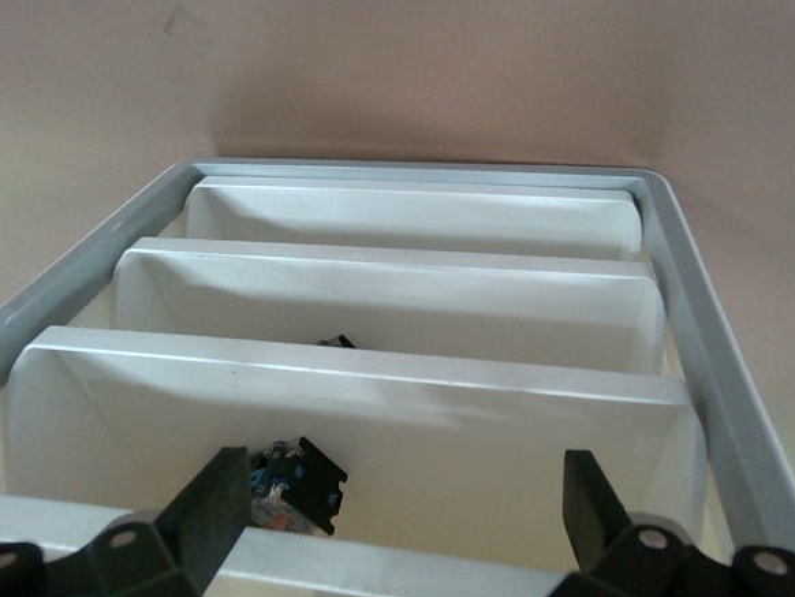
where's the drawer at (410, 570) from the tool tip, lateral vertical and depth
Give it in meters.
Answer: 0.002 m to the right, then 0.019 m down, then 0.017 m back.
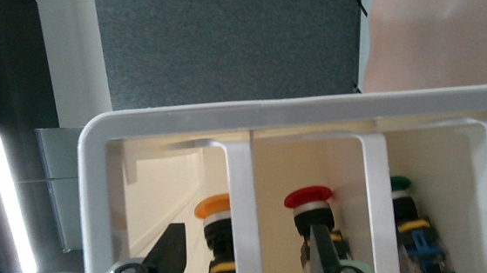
where's the orange-capped switch at (213, 209) from the tool tip, lateral vertical and depth
a. 0.026 m to the right, then 0.000 m up, then 0.060 m forward
b. 0.026 m to the left, then 0.000 m up, then 0.060 m forward
Answer: b
